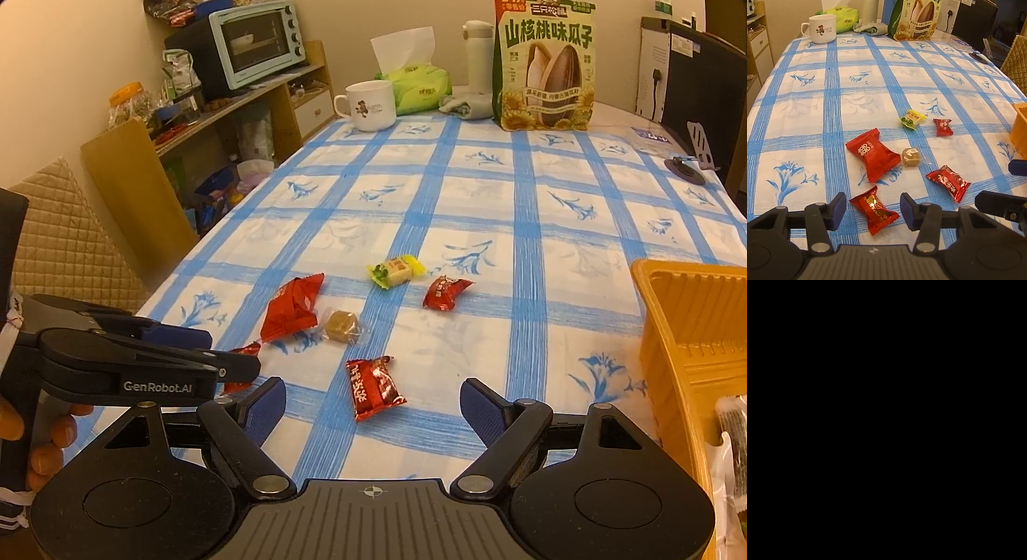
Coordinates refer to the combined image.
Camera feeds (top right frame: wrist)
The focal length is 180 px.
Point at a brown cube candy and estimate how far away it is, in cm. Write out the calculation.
Pixel: (911, 157)
Endpoints: (910, 147), (911, 167)
Size in the image = √((911 - 910)² + (167 - 147)²) = 20 px
Real size ≈ 2.4 cm
Depth = focal length · real size / size in the image = 180 · 2.4 / 20 = 21.6 cm
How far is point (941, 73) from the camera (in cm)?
39.5
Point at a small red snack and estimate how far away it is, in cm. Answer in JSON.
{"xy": [874, 210], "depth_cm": 17.1}
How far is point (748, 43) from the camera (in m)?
0.699
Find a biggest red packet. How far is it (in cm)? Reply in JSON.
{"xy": [873, 154], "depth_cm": 20.3}
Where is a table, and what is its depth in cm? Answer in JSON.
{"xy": [854, 79], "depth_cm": 33.3}
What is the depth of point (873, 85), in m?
0.326
